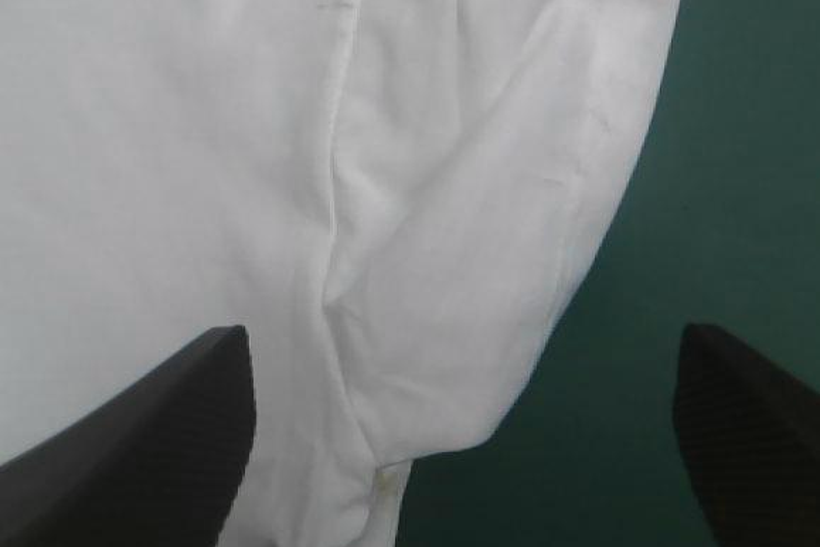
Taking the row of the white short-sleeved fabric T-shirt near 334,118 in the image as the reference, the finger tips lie below it.
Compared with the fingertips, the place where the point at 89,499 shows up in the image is lower.
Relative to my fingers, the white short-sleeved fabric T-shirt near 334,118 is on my left.
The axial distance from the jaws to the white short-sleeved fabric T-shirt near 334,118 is 10.3 cm.
